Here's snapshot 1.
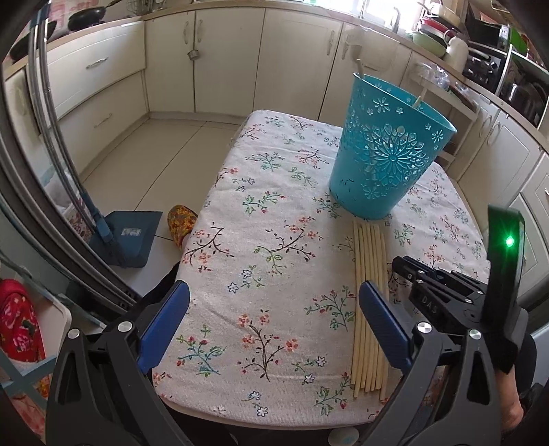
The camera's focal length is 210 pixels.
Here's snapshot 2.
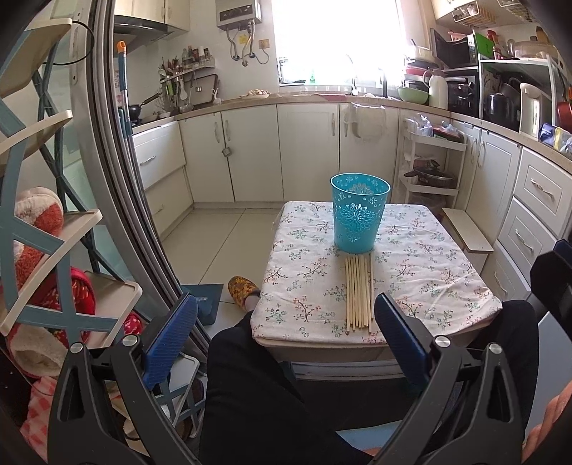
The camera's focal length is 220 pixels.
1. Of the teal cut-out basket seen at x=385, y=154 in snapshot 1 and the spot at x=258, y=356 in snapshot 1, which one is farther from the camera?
the teal cut-out basket seen at x=385, y=154 in snapshot 1
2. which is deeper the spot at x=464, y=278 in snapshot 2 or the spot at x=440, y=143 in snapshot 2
the spot at x=440, y=143 in snapshot 2
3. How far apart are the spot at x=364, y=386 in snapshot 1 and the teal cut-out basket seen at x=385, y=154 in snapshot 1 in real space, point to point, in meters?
0.220 meters
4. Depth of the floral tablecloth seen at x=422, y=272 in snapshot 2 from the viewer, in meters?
0.418 meters
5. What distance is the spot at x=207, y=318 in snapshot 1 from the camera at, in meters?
0.157 meters
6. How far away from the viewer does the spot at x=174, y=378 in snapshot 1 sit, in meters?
0.118 meters
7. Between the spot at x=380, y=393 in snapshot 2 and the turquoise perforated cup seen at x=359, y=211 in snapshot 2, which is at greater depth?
the spot at x=380, y=393 in snapshot 2
